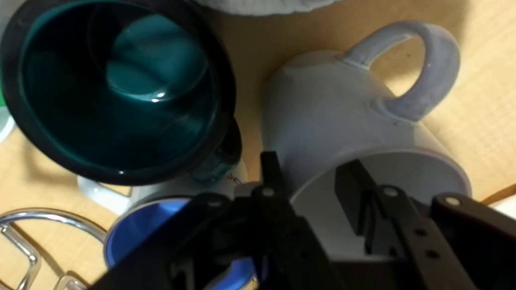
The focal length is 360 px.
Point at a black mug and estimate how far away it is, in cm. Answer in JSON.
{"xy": [118, 84], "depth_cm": 22.7}
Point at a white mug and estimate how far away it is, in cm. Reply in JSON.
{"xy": [336, 118], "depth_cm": 15.9}
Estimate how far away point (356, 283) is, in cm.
8.8
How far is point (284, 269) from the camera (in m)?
0.084
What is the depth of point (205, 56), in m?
0.143
